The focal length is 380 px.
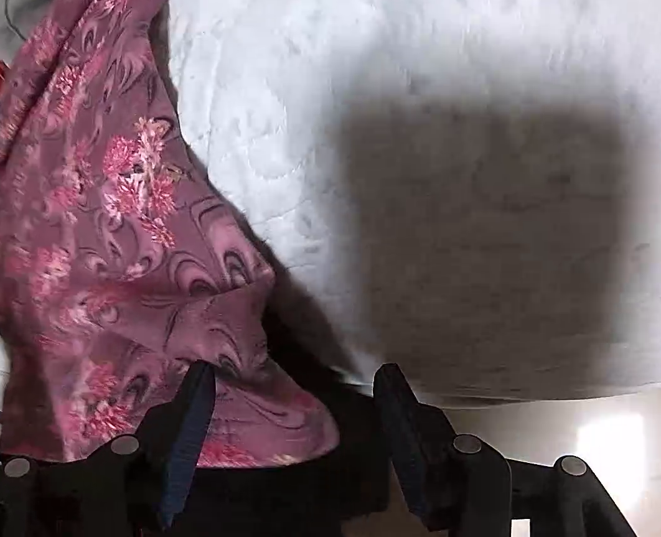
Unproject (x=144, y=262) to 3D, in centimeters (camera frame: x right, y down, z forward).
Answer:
(-8.3, -0.3, 15.7)

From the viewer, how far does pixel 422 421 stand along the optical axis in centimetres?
9.0

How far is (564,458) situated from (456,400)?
0.06m

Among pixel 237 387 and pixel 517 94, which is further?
pixel 237 387

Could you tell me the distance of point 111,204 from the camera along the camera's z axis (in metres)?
0.16

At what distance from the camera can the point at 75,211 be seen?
0.19 meters

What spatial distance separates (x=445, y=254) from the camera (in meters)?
0.10

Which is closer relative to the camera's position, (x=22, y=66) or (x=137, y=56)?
(x=137, y=56)

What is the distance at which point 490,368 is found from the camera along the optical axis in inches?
4.36

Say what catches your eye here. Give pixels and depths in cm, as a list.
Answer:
- white quilted bed [468,31]: 8.0 cm

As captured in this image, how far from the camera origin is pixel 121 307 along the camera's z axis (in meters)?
0.15

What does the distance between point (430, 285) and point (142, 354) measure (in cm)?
11.8

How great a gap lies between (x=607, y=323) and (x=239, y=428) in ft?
0.38

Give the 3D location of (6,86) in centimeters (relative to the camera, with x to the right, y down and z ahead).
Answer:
(-36.7, -21.5, 28.5)

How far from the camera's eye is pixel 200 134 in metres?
0.13

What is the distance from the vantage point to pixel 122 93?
14.2cm

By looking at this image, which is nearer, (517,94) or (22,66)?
(517,94)

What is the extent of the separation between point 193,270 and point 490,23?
13.2cm
